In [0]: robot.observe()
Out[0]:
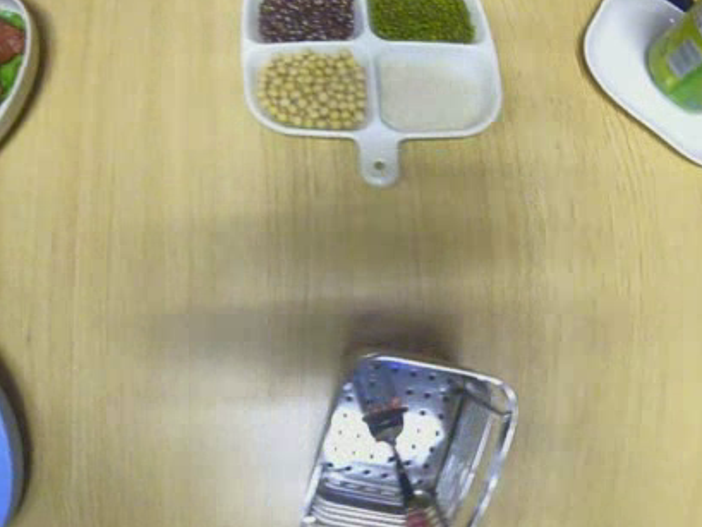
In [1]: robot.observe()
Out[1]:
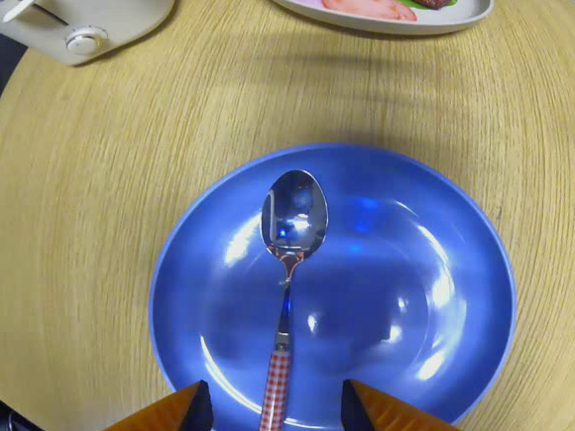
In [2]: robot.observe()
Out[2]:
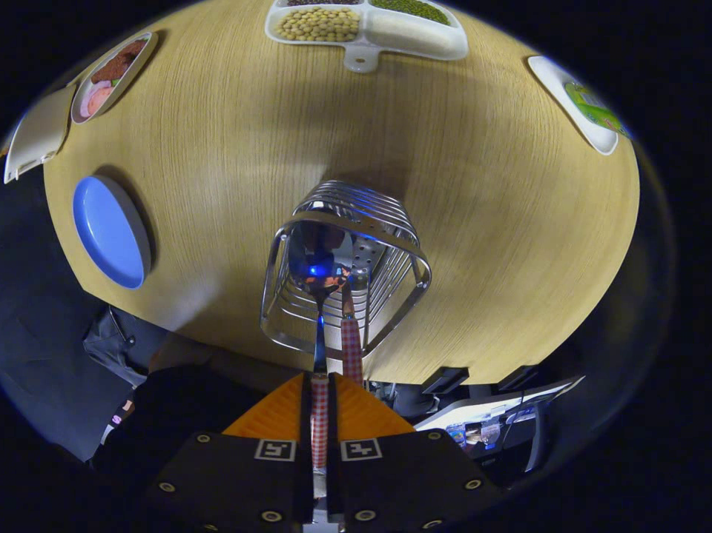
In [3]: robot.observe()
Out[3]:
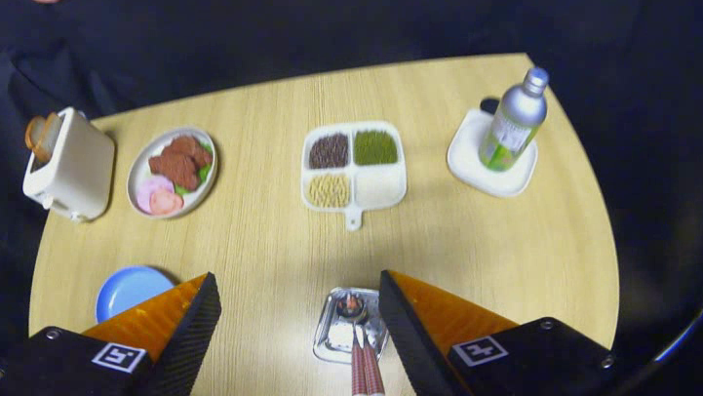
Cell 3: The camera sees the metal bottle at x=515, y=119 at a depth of 13.0 in.
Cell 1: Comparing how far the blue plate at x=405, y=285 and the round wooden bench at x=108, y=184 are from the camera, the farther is the round wooden bench.
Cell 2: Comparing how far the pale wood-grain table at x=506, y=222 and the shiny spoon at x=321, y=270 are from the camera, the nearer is the shiny spoon.
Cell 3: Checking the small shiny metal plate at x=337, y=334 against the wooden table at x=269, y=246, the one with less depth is the small shiny metal plate.
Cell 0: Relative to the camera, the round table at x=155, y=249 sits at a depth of 13.2 in.
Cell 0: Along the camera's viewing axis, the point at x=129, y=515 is 12.1 in out.
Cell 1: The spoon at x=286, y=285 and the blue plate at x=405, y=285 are 2.8 in apart.
